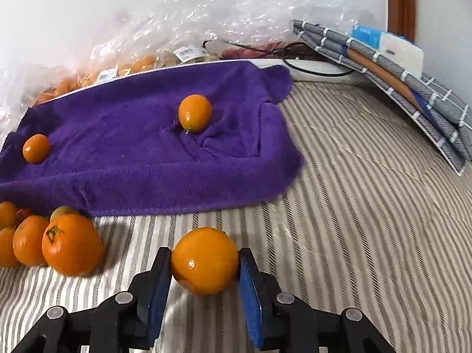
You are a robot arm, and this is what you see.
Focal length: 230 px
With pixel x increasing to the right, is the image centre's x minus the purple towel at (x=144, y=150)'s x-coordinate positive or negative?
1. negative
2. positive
2
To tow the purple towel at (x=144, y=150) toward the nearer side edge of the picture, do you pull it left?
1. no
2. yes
2
